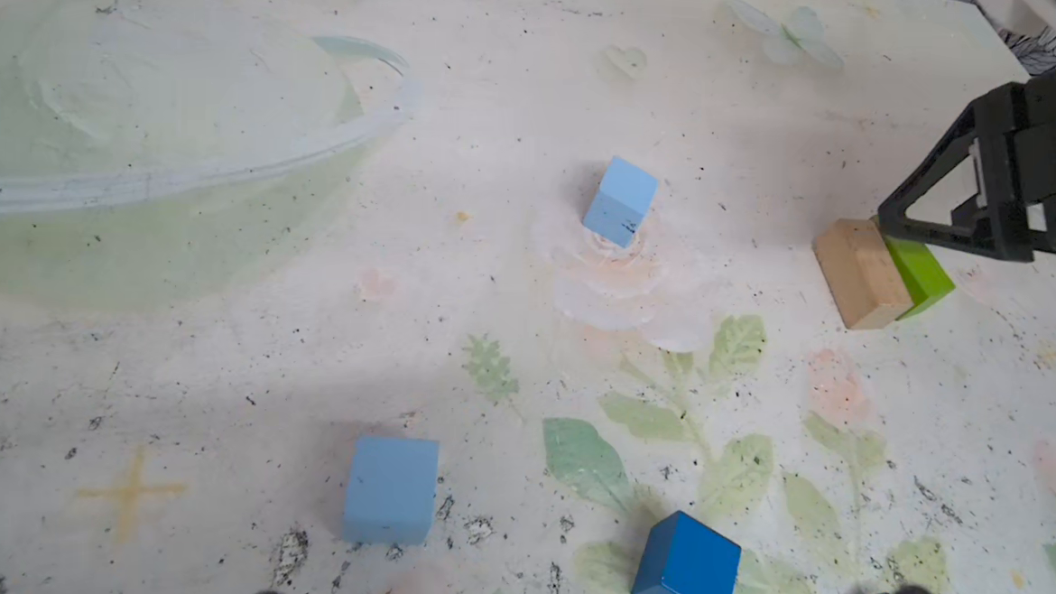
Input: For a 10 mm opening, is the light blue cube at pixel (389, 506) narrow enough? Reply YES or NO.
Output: NO
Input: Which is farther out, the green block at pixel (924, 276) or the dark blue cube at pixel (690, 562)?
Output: green block
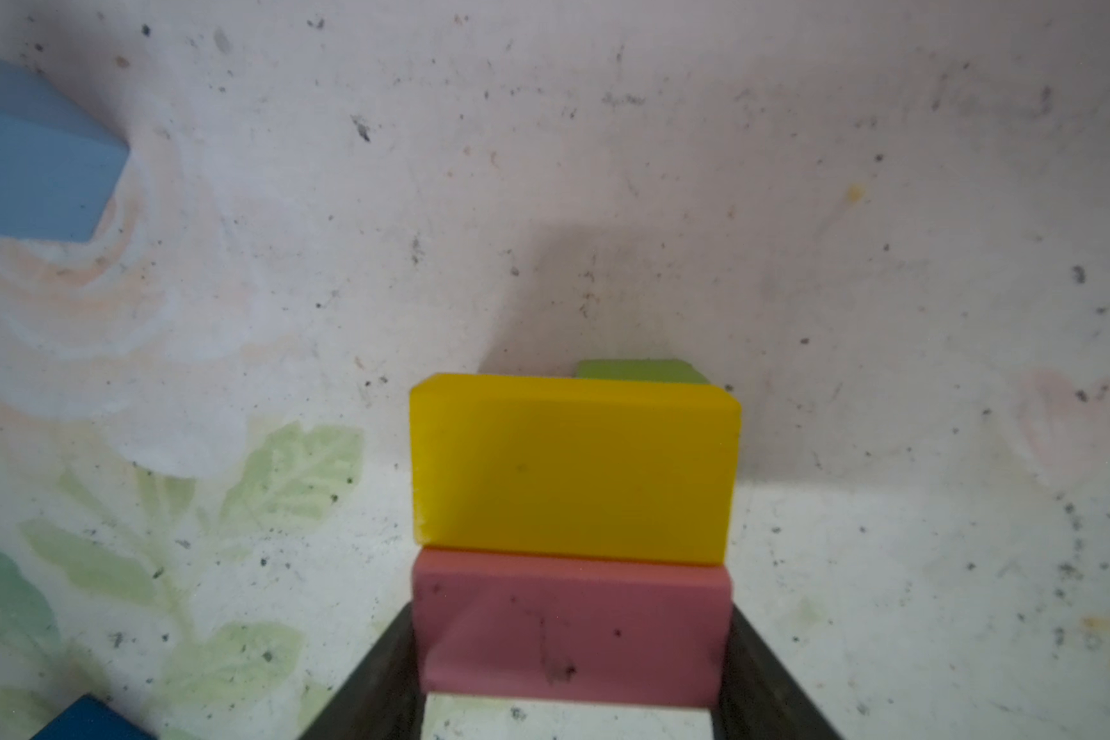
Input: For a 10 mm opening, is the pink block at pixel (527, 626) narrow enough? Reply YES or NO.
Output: NO
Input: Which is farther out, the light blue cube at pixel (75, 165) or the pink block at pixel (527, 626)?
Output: light blue cube
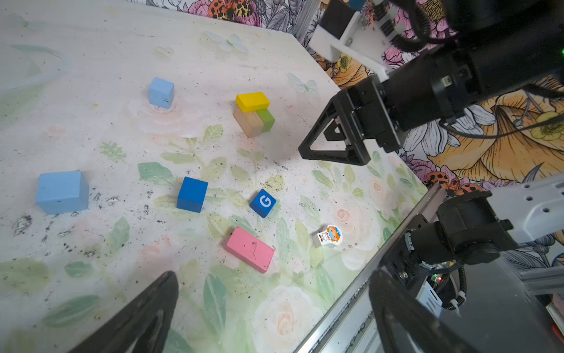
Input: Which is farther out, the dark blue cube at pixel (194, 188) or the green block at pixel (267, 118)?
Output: green block
